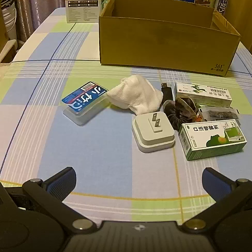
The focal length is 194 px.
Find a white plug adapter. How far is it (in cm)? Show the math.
Pixel: (153, 133)
Edge pixels: (133, 136), (172, 128)
Apparent size = √((172 − 133)² + (136 − 128)²) = 40 px
Actual size ≈ 6.6 cm
Distance = focal length × actual size / apparent size = 194 × 6.6 / 40 = 32.0 cm
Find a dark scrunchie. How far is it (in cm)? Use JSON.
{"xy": [181, 110], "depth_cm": 32.0}
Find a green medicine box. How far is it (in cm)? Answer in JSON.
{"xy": [212, 139], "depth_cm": 30.6}
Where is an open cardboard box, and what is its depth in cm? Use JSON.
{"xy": [165, 42], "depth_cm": 41.6}
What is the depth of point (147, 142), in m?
0.30
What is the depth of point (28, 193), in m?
0.08
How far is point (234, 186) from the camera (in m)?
0.09
